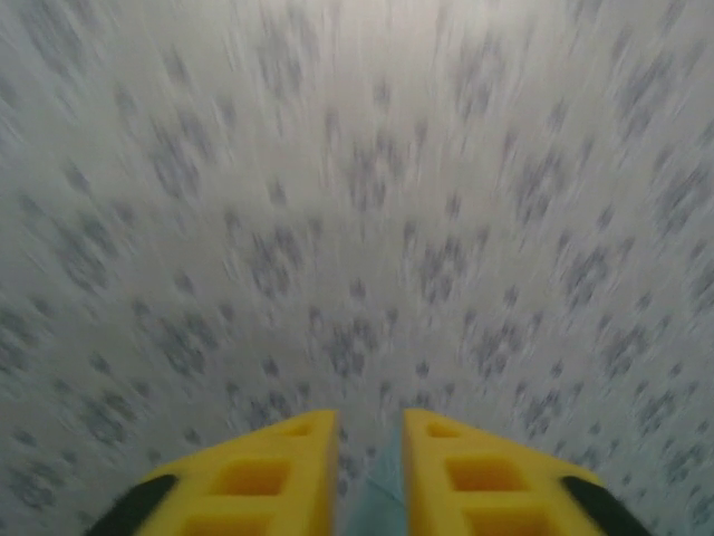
The hand-frame displacement from the fingertips to the t-shirt at pixel (379, 491) is 0.5 inches to the right, 10.8 inches down and 7.7 inches forward.
